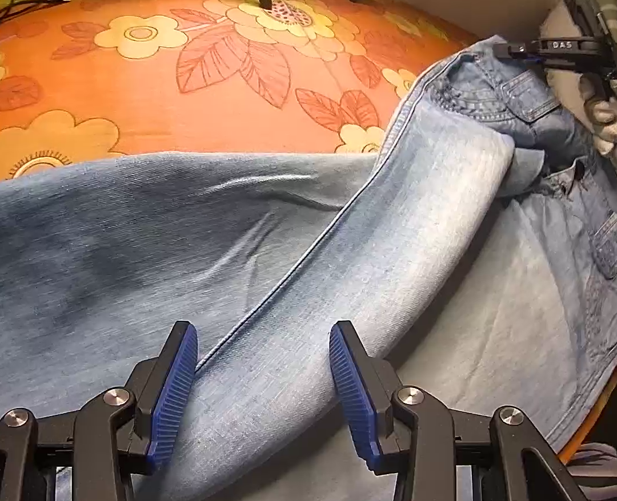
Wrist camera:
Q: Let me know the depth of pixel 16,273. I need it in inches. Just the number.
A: 4.0
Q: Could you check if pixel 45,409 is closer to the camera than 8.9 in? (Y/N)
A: Y
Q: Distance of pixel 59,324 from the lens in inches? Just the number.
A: 4.3
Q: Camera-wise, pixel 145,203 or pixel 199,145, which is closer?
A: pixel 145,203
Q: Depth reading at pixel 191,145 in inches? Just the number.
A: 7.1
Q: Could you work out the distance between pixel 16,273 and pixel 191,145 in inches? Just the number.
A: 4.5
